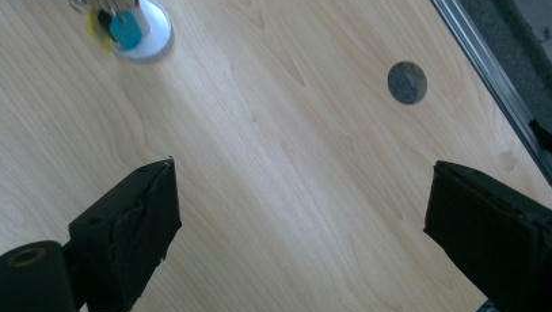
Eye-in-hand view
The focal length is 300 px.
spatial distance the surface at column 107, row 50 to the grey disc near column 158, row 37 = 46mm.
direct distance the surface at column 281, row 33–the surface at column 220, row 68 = 74mm.
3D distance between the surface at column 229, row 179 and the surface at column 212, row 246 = 64mm.
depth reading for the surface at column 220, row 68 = 286mm.
